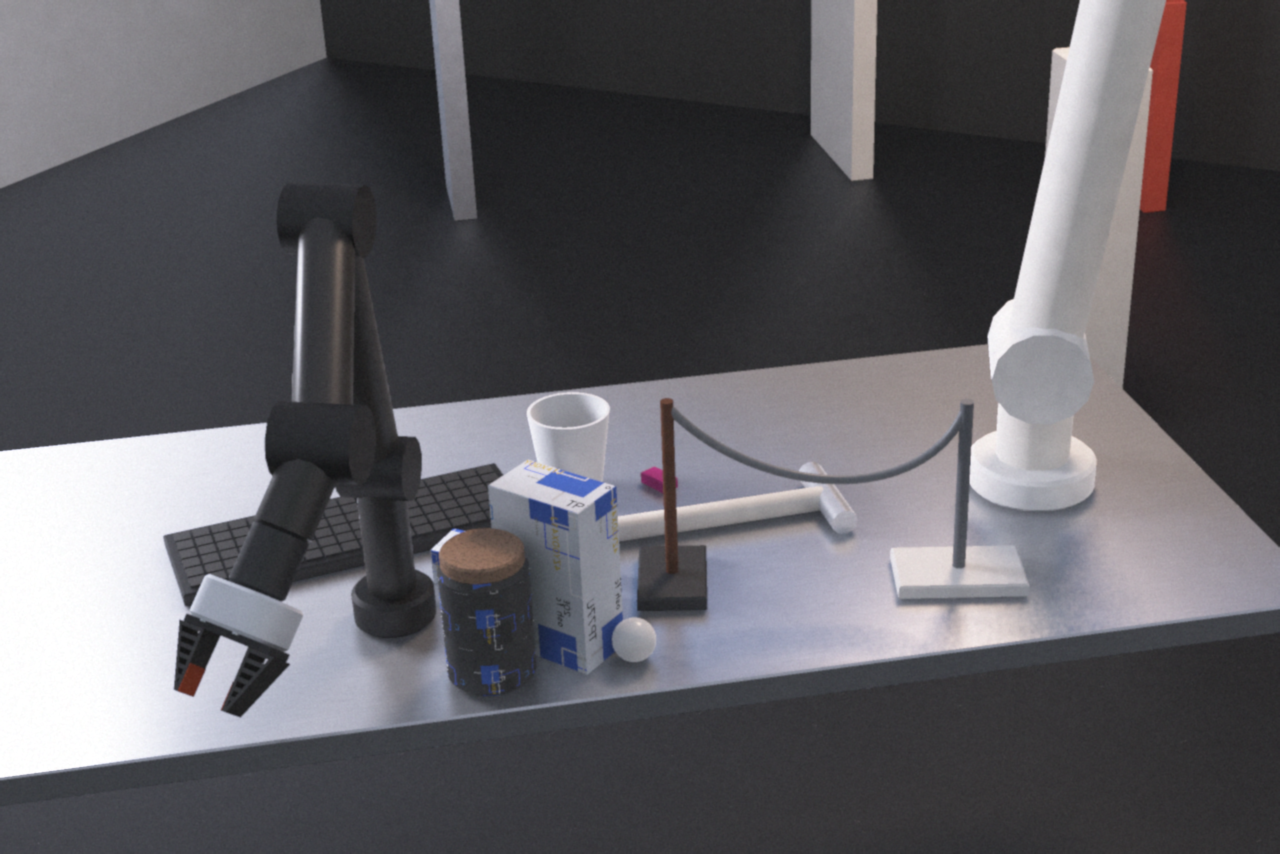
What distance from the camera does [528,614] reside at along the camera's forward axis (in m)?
1.54

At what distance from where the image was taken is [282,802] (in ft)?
7.86

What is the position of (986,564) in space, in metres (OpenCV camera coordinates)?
(0.332, 0.132, 1.693)

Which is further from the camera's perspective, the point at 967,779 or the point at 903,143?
the point at 903,143

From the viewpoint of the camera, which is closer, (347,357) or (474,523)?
(347,357)

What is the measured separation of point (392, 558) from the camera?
162.1cm

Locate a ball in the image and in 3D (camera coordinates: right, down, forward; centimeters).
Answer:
[634,639], at (-0.5, 18.9, 157.1)

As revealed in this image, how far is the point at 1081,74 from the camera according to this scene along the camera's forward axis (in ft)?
5.37

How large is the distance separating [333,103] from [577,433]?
12.591 feet

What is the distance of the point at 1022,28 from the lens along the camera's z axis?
4704 millimetres

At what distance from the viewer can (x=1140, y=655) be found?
103.49 inches

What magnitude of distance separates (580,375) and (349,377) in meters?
2.25

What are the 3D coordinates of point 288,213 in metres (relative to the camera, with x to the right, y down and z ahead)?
(-0.283, -0.172, 1.421)

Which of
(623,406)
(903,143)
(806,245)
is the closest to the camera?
(623,406)

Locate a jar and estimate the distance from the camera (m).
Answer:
[486,612], 1.510 m

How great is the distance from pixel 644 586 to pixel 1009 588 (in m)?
0.34

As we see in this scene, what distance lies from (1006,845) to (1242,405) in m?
1.40

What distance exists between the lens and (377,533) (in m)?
1.61

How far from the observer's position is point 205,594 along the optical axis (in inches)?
49.90
